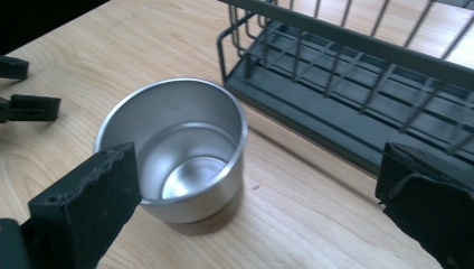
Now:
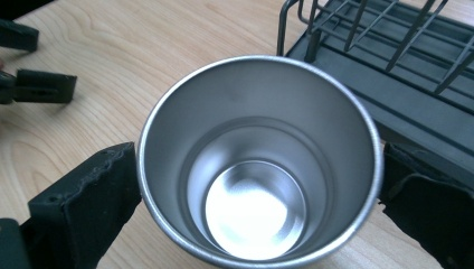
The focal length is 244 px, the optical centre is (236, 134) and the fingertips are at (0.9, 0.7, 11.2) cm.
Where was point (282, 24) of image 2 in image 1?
[219, 51]
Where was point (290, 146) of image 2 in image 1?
[222, 143]
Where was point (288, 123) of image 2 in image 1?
[218, 126]
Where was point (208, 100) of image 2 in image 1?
[152, 110]
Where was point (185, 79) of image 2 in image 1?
[131, 96]
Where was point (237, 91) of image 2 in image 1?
[173, 103]
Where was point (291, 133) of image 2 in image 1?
[221, 133]
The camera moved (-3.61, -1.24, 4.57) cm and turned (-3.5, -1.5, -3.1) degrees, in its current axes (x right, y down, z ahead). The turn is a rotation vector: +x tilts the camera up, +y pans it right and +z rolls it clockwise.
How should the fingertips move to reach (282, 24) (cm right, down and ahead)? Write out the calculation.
Same point in image 1: (219, 51)
Lens distortion: small
Without the rotation = (219, 51) rotated by (3.5, 1.5, 3.1) degrees = (230, 33)
Parallax in x = 230 - 282 = -52 px
Pixels from centre = 230 - 236 = -6 px
Depth = (focal length * move right - pixels from centre * move ahead) / parallax = (244 * (-3.61) - (-6) * 4.57) / (-52) = (-880.84 - (-27.42)) / (-52) = -853.42 / (-52) = 16.4 cm
Right of the camera = (x - centre x) * depth / focal length = (282 - 236) * 16.4 / 244 = 3.1 cm
Down from the camera = (y - centre y) * depth / focal length = (24 - 134) * 16.4 / 244 = -7.4 cm
Offset = (right, down, depth) - fingertips = (3.1, -7.4, 16.4) - (0.9, 0.7, 11.2) = (2.2, -8.1, 5.2) cm
Between the fingers? no
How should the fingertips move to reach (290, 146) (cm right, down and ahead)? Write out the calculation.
Same point in image 1: (222, 143)
Lens distortion: small
Without the rotation = (222, 143) rotated by (3.5, 1.5, 3.1) degrees = (228, 127)
Parallax in x = 228 - 290 = -62 px
Pixels from centre = 228 - 236 = -8 px
Depth = (focal length * move right - pixels from centre * move ahead) / parallax = (244 * (-3.61) - (-8) * 4.57) / (-62) = (-880.84 - (-36.56)) / (-62) = -844.28 / (-62) = 13.6 cm
Right of the camera = (x - centre x) * depth / focal length = (290 - 236) * 13.6 / 244 = 3.0 cm
Down from the camera = (y - centre y) * depth / focal length = (146 - 134) * 13.6 / 244 = 0.7 cm
Offset = (right, down, depth) - fingertips = (3.0, 0.7, 13.6) - (0.9, 0.7, 11.2) = (2.1, 0.0, 2.4) cm
Between the fingers? no
